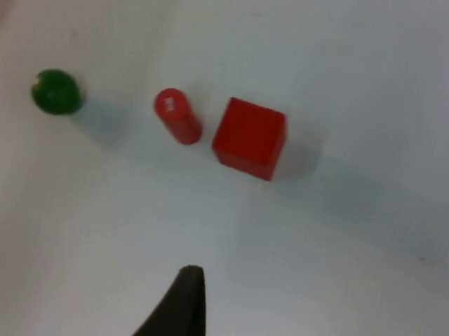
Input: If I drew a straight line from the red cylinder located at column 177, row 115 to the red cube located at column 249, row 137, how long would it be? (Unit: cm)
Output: 6.0
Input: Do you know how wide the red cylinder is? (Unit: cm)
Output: 2.6
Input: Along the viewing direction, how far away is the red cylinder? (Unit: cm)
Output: 33.8
